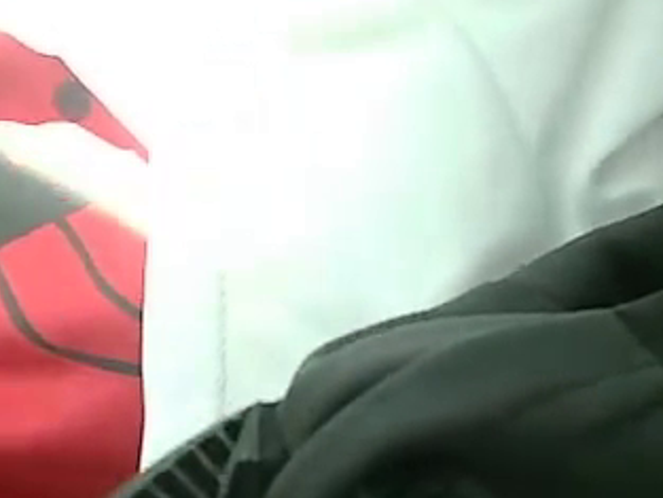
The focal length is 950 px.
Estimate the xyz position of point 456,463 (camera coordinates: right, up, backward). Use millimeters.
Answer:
(15, -26, -115)

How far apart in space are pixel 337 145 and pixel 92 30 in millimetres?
74

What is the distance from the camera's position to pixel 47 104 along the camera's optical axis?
229 millimetres

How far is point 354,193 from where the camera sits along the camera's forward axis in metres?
0.184

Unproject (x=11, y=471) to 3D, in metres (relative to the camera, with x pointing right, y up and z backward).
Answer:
(-0.074, -0.051, -0.221)

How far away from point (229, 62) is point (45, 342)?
0.074 metres

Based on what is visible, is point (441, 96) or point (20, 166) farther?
point (20, 166)

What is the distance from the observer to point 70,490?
22.2 centimetres

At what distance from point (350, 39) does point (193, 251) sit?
2.10 inches

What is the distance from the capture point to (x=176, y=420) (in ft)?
0.642

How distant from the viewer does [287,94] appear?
19.3cm

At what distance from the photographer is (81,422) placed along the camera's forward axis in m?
0.209

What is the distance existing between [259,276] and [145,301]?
2.9cm

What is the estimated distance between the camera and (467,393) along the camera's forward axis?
11.5 centimetres

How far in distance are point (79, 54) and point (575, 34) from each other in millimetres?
112

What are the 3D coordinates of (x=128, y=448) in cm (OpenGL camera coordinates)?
(-4.4, -4.3, -20.8)

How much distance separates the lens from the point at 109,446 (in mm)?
209

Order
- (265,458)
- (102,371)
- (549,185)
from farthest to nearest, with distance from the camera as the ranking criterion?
(102,371) → (549,185) → (265,458)

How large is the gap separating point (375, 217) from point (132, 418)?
0.070m

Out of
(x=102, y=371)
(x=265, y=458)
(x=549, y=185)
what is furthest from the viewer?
(x=102, y=371)

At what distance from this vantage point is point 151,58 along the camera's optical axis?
213 mm

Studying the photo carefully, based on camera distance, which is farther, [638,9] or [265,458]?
[638,9]
